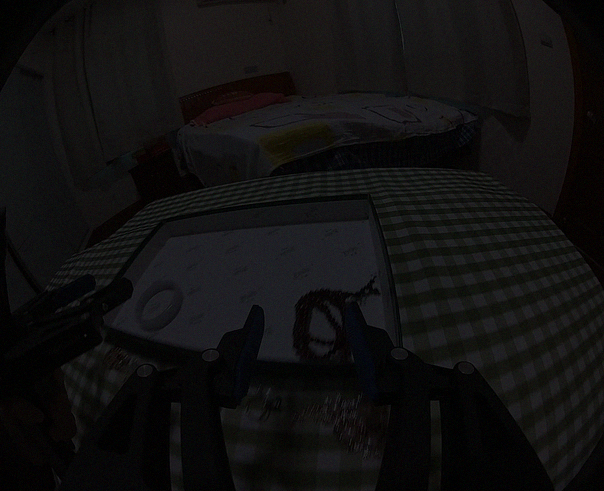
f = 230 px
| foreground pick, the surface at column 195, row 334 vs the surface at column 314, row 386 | the surface at column 314, row 386 |
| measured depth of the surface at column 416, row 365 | 67 mm |
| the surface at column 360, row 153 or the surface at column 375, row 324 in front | the surface at column 375, row 324 |
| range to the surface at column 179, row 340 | 195 mm |
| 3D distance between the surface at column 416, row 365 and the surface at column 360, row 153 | 709 mm |
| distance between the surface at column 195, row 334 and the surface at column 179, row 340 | 20 mm |
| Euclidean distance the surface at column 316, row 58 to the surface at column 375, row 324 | 2722 mm |
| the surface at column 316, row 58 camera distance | 1839 mm |
